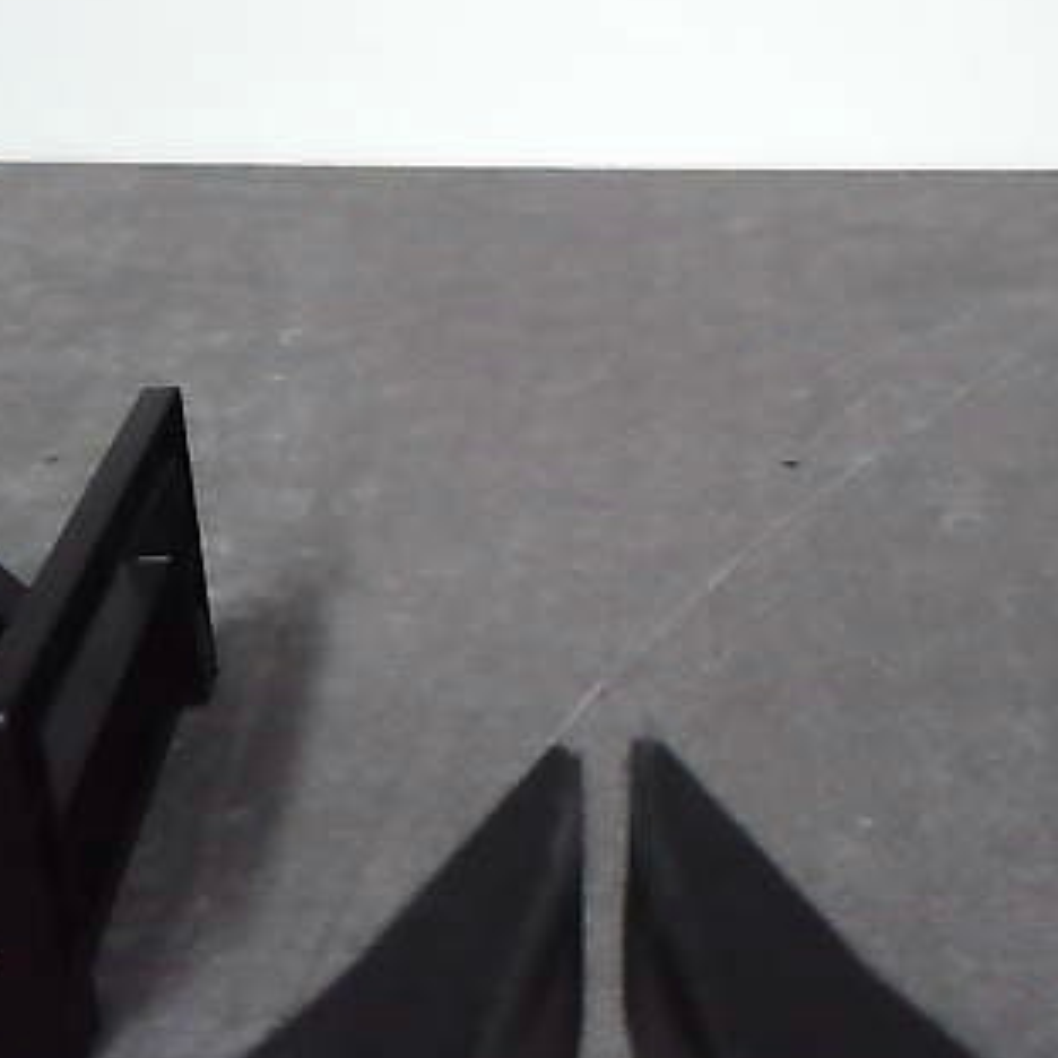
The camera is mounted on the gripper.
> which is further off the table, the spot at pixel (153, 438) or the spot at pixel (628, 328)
The spot at pixel (153, 438).
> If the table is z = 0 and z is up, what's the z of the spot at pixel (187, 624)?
Approximately 2.3 cm.
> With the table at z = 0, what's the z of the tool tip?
Approximately 14.2 cm.
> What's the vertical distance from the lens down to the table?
Approximately 22.5 cm.
